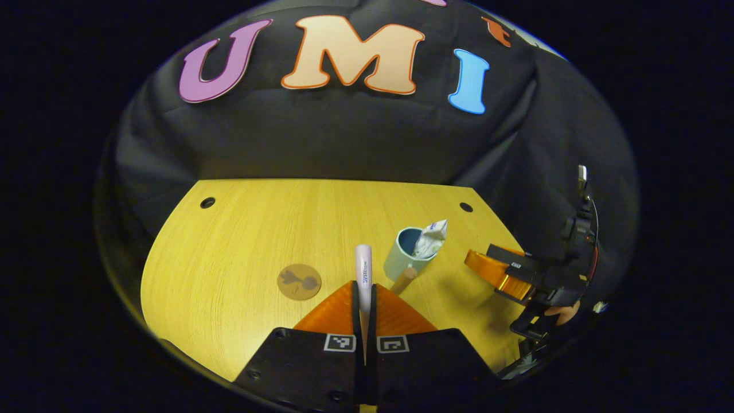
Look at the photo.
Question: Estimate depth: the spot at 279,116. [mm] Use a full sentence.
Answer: From where the picture was taken, the spot at 279,116 is about 379 mm away.

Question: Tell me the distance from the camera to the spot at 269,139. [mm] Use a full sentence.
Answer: The spot at 269,139 has a depth from the camera of 422 mm.

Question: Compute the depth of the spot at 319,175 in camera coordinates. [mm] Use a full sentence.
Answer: The spot at 319,175 sits 555 mm from the camera.

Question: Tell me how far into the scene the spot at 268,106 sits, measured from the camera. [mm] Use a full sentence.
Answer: The spot at 268,106 appears at a camera distance of 348 mm.

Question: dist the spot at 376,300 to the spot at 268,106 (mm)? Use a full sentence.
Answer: The vector from the spot at 376,300 to the spot at 268,106 has a length of 508 mm.

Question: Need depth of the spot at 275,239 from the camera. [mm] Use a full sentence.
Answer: The spot at 275,239 has a depth from the camera of 341 mm.

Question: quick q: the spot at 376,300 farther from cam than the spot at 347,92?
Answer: no

